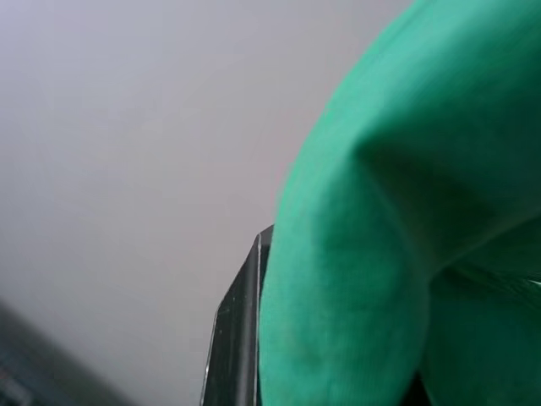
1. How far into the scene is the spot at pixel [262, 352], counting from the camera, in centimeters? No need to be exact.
The spot at pixel [262, 352] sits about 6 cm away.
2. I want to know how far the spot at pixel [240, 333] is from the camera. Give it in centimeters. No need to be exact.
The depth is 6 cm.
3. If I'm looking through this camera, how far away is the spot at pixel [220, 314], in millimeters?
I'd estimate 71 mm.
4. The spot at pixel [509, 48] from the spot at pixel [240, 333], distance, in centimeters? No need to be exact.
I'd say 11 cm.
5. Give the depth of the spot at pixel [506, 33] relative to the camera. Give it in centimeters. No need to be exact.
It's roughly 10 cm from the lens.
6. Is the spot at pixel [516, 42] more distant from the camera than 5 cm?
Yes
